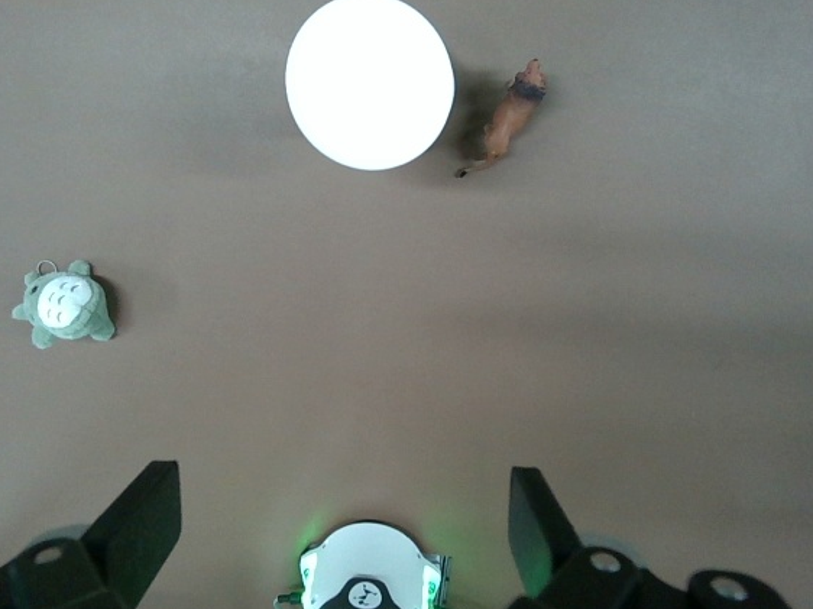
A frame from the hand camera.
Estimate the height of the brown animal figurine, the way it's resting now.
3.0 in.
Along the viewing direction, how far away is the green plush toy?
24.4 in.
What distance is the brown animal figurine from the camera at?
20.4 in.
